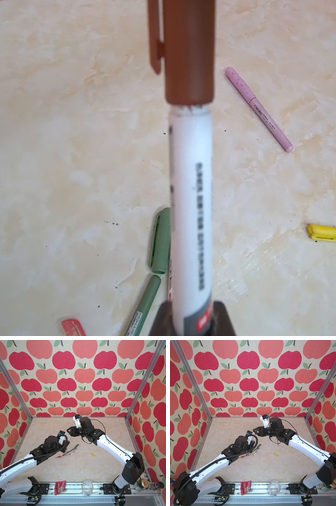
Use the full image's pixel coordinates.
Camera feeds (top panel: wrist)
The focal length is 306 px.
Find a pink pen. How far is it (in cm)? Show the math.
Position in the image: (259, 109)
Edge pixels: (226, 68), (292, 151)
Apparent size = sqrt((292 - 226)^2 + (151 - 68)^2) = 106 px
True size ≈ 13.9 cm
Depth = focal length * true size / apparent size = 306 * 13.9 / 106 = 40.1 cm
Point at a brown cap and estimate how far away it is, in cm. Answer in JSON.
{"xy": [186, 6], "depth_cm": 5.9}
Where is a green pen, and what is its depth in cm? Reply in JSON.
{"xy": [134, 328], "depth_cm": 25.0}
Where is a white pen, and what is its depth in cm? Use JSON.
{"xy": [190, 205], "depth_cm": 7.1}
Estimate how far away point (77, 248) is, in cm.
28.4
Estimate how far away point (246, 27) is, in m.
0.503
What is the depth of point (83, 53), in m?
0.412
